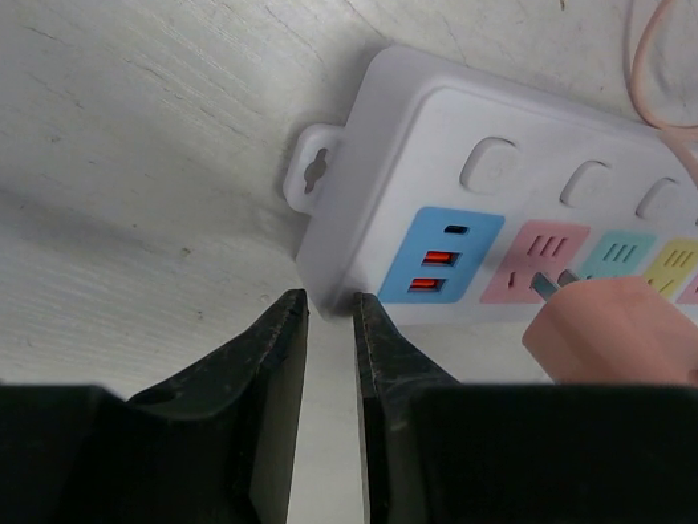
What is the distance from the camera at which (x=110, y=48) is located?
0.374 ft

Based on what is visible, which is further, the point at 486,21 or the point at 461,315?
the point at 461,315

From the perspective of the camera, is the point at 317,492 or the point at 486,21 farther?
the point at 317,492

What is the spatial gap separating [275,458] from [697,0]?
0.198 m

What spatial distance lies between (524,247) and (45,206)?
0.138 metres

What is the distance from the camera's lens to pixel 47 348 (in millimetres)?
156

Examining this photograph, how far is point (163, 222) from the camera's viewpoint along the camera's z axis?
0.478 ft

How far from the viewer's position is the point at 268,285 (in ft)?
0.575

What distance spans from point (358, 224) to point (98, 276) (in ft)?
0.250

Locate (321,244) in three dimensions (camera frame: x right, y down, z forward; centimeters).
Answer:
(-0.8, -0.5, 15.3)

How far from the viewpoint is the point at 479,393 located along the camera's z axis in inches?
1.37

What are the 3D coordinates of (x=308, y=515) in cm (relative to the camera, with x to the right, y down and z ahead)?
(-2.2, 13.9, 28.9)

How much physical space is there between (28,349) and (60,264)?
0.033 meters

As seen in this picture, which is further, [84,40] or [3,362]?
[3,362]

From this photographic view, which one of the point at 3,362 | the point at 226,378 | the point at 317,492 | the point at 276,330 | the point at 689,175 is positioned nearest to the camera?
the point at 226,378

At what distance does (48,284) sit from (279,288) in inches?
2.72

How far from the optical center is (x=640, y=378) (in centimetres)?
12.5

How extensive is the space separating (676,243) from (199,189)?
0.181 meters

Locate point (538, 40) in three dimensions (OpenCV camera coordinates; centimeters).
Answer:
(5.8, -6.8, 15.8)

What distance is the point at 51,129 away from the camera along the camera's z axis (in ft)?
0.391

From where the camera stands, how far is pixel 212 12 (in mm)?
118

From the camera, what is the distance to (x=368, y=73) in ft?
0.439

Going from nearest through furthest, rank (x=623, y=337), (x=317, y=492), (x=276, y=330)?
(x=276, y=330) < (x=623, y=337) < (x=317, y=492)
